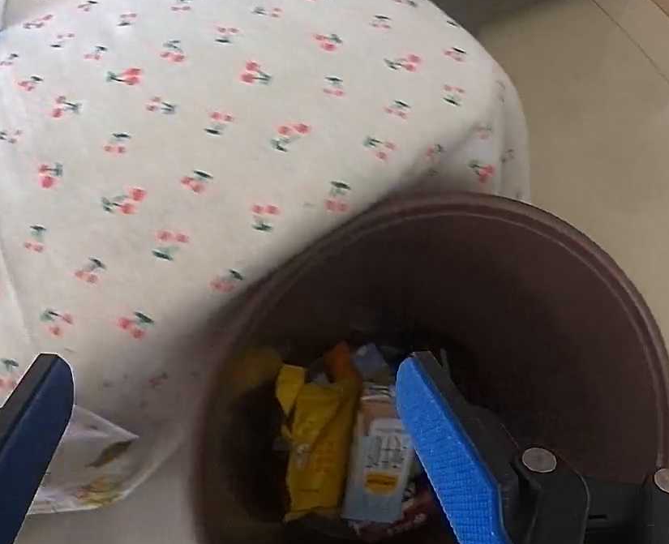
Question: I'd like the distance from the camera to the spot at pixel 445,295. Report lengths in centimetres.
Answer: 33.1

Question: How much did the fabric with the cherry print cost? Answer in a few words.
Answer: Can't tell from the photo.

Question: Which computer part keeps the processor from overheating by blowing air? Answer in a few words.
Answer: The cooling fan.

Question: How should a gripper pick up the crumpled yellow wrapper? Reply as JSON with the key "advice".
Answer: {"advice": "Pinch it gently by a raised edge and lift it straight up so it doesn't tear or snag."}

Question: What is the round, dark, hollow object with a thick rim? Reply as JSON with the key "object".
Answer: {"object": "trash bin"}

Question: How far is the brown bin at 623,307 from where the picture was taken in centimetres?
Answer: 24.5

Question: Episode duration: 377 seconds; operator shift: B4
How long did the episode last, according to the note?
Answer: The episode lasted 377 seconds.

